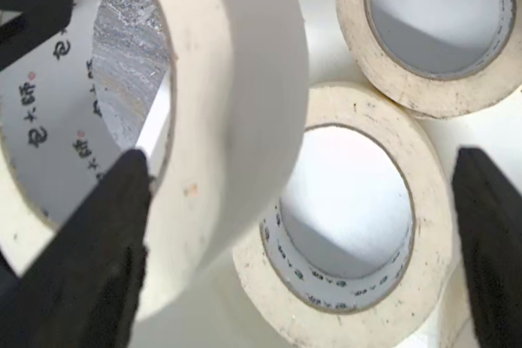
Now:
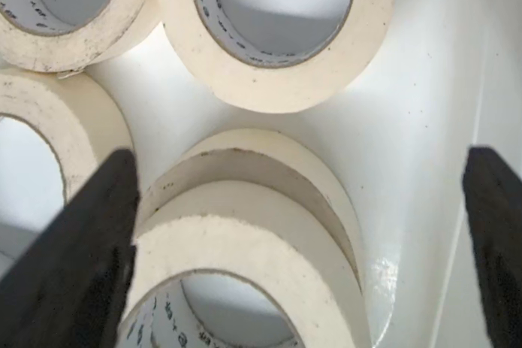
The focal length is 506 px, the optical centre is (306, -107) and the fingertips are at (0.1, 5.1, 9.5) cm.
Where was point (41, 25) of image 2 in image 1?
[401, 60]
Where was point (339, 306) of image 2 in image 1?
out of view
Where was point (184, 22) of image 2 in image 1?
out of view
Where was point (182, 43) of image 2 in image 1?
out of view
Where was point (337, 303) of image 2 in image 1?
out of view
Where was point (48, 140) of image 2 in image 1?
[403, 174]
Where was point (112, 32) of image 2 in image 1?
[486, 96]
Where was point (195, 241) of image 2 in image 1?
out of view
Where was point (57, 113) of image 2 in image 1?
[417, 152]
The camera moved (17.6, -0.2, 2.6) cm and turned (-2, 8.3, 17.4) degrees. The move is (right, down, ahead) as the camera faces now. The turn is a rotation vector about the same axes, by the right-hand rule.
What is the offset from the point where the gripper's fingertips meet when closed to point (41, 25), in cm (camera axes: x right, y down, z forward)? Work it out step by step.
Match in image 1: (401, 60)
Lens distortion: small
With the camera's turn undone = (401, 60) rotated by (2, -8.3, -17.4) degrees = (368, 13)
Parallax in x = 368 - 41 = 327 px
Pixels from centre = 368 - 306 = 62 px
Depth = (focal length · move right - pixels from centre · move ahead) / parallax = (506 · 17.6 - 62 · 2.6) / 327 = (8905.6 - 161.2) / 327 = 8744.4 / 327 = 26.7 cm
Right of the camera ≈ -13.9 cm
Down from the camera ≈ 6.5 cm
From the fingertips = (right, down, depth) - fingertips = (-13.9, 6.5, 26.7) - (0.1, 5.1, 9.5) = (-14.0, 1.4, 17.2) cm
If I closed now, would that point be between the fingertips? no
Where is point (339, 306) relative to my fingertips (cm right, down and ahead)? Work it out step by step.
Match in image 1: out of view, so can't triangulate
Depth by eye ≈ 18.7 cm
Right of the camera ≈ 1.2 cm
Down from the camera ≈ 14.3 cm
From the fingertips = (right, down, depth) - fingertips = (1.2, 14.3, 18.7) - (0.1, 5.1, 9.5) = (1.1, 9.2, 9.2) cm
If I closed now, would that point be between the fingertips? no
